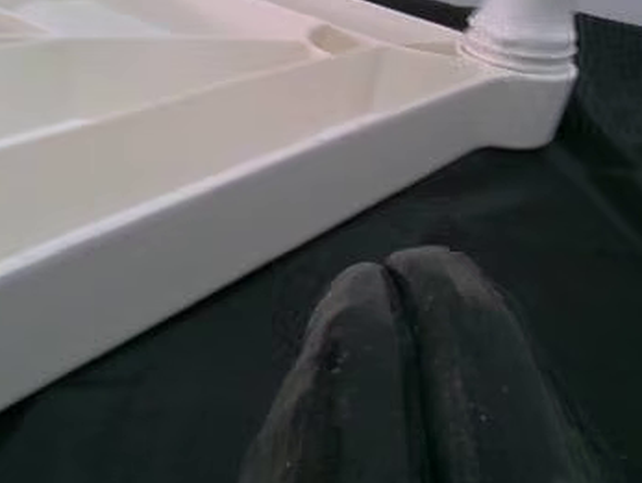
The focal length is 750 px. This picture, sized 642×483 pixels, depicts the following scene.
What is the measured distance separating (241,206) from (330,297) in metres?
0.102

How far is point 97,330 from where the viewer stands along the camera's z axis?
0.173 metres

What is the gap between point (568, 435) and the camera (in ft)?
0.208

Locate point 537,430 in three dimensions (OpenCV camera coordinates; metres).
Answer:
(0.018, 0.016, 0.062)

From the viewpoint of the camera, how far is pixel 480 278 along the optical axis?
0.088 metres

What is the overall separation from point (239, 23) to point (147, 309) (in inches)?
7.27

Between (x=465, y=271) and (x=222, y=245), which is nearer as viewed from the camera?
(x=465, y=271)

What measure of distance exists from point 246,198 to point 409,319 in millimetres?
122

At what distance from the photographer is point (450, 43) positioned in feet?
0.973

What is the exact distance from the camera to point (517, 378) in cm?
6.7

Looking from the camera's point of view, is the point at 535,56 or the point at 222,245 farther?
the point at 535,56

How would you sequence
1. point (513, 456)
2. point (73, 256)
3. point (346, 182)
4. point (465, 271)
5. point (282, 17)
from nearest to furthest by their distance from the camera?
point (513, 456) < point (465, 271) < point (73, 256) < point (346, 182) < point (282, 17)

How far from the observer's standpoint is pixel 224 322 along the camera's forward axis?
201mm

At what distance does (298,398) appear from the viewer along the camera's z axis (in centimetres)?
7.3

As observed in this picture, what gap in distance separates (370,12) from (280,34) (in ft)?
0.131

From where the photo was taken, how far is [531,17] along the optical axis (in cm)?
27.1

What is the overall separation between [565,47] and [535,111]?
0.026 meters

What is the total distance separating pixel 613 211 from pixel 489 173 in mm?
49

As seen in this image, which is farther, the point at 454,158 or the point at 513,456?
the point at 454,158

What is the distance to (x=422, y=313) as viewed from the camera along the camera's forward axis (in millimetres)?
76

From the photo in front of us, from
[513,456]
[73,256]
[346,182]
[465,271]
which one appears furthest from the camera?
[346,182]

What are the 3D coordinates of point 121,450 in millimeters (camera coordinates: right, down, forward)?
(-43, 44, 162)

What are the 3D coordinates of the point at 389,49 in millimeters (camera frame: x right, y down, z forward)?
(27, -76, 293)
